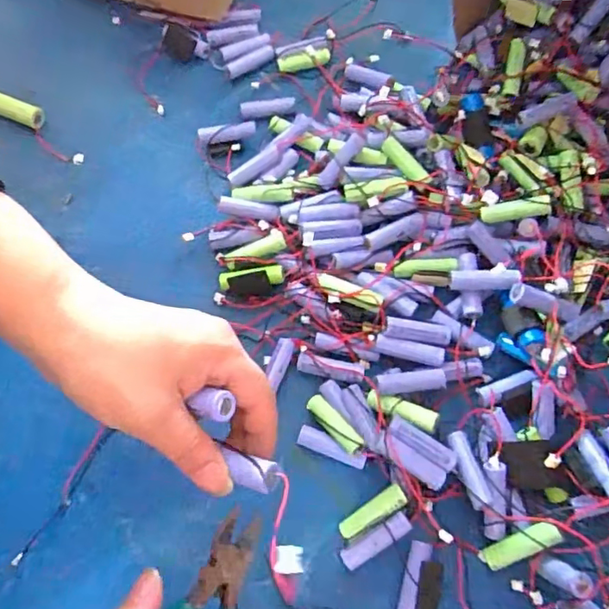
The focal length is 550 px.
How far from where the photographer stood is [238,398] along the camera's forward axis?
25.4 centimetres

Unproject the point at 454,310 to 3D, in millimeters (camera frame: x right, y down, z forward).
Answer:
(114, 5, 422)

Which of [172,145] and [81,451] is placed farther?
[172,145]

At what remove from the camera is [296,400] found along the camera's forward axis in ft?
1.330

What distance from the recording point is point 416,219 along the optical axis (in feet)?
1.426

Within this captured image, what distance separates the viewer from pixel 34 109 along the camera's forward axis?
494 millimetres

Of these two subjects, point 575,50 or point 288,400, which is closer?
point 288,400

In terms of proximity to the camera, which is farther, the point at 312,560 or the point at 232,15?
the point at 232,15

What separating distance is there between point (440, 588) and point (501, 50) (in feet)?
1.448

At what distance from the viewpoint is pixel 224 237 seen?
0.444 meters

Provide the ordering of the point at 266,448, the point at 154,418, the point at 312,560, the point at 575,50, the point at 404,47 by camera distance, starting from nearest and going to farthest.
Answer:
the point at 154,418 → the point at 266,448 → the point at 312,560 → the point at 575,50 → the point at 404,47

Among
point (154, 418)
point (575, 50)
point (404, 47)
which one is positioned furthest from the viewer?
point (404, 47)

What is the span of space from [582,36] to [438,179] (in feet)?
0.600

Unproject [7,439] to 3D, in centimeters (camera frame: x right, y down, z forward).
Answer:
(-22.1, 10.0, 41.2)

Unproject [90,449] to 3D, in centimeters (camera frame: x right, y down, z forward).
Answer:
(-15.3, 10.4, 39.5)

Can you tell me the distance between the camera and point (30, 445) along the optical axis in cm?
40.8

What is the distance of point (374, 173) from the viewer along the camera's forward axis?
17.24 inches

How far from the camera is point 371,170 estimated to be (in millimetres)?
440

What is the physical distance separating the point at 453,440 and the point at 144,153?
366 mm

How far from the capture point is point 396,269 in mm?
429

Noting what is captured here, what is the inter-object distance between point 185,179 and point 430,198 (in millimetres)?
212

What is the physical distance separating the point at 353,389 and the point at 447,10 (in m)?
0.502

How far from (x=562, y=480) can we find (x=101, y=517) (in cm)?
31.7
